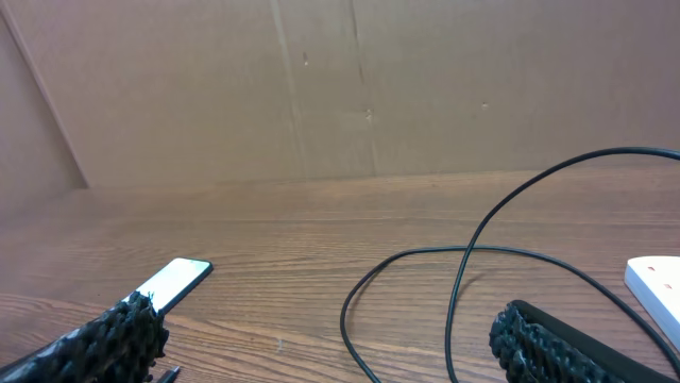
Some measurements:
what is distance of the point at 80,71 to the camera
Measure in inches. Just the number. 31
Which lies at a shorter distance from the camera: the point at 370,313 or the point at 615,120? point at 370,313
Please report how much more distance separates the camera from the point at 235,156 than from the point at 493,97. Measure in inches. Just the number. 8
please estimate depth for the point at 409,96
Measure in inches. Just the number. 23
